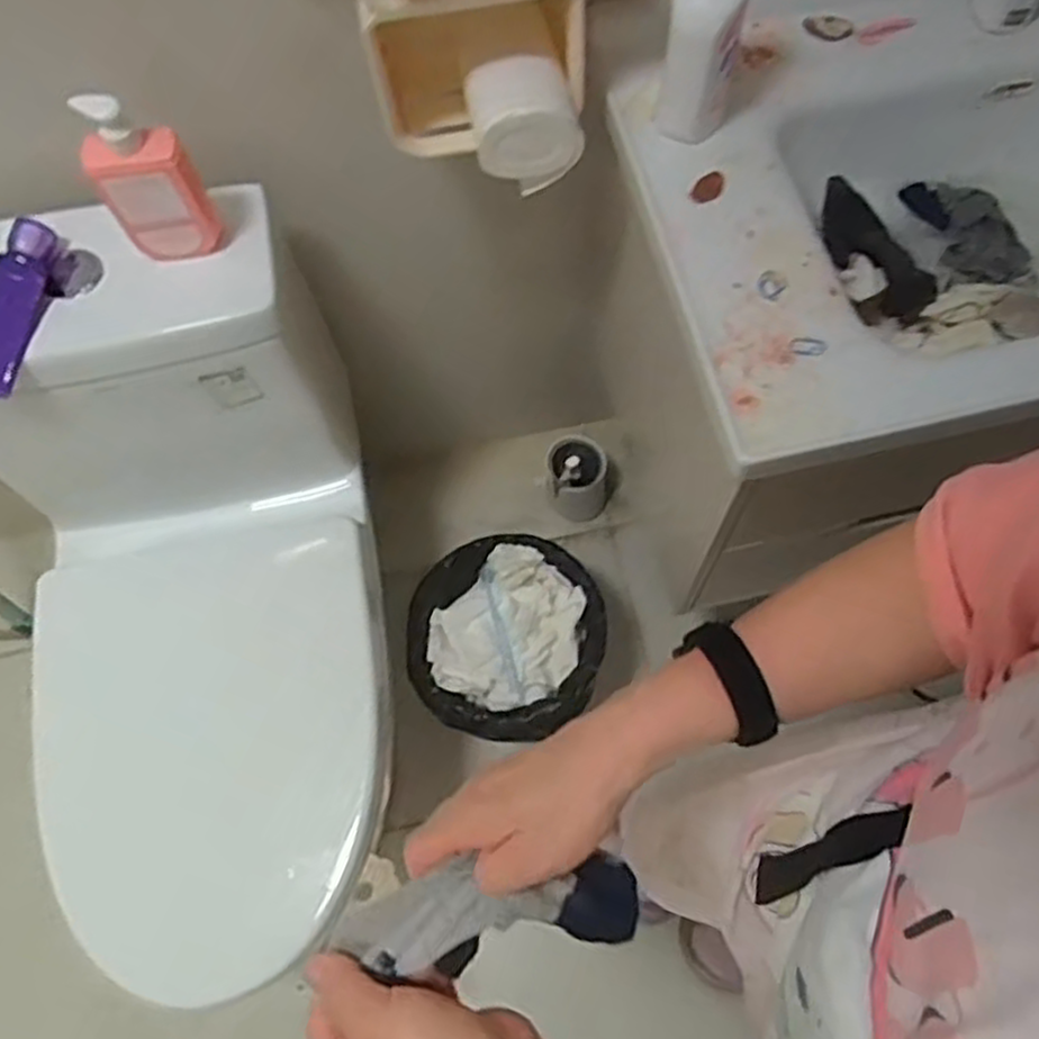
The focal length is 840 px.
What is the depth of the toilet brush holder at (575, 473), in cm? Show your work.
Edges: (578, 435), (578, 523)
Physical size ≈ 15.0 cm
Size in pixels = 523 - 435 = 88 px
Distance from the camera = focal length × physical size / size in pixels = 840 × 15.0 / 88 = 143.2 cm
